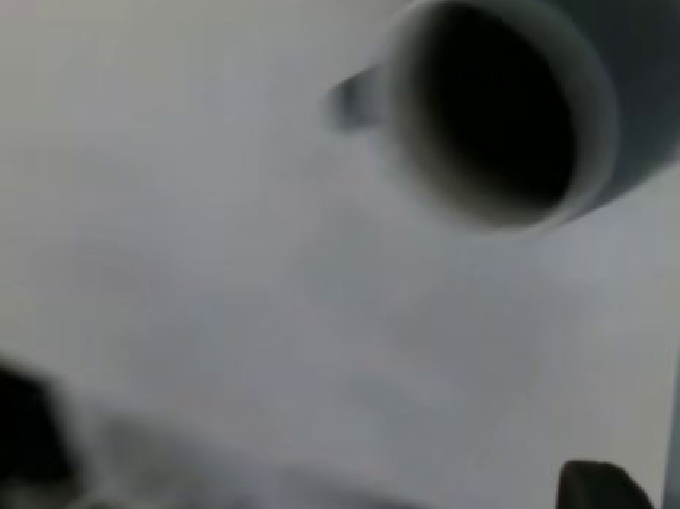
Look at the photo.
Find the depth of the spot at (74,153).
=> 0.565 m, roughly.
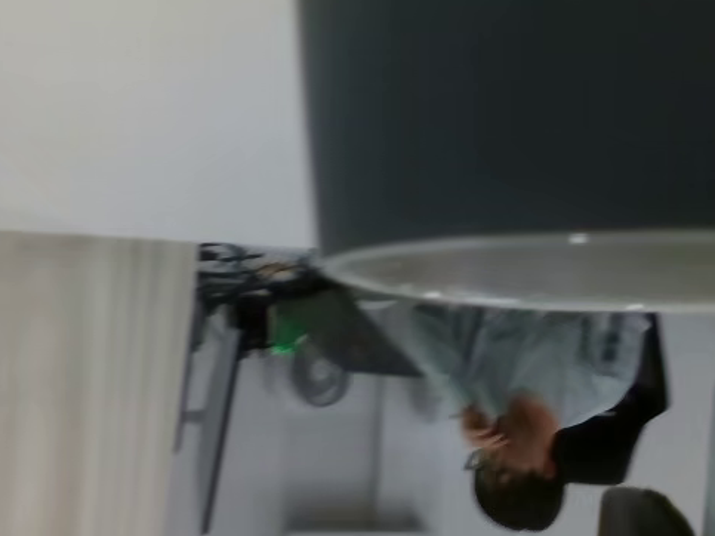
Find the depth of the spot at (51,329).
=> 0.755 m, roughly.
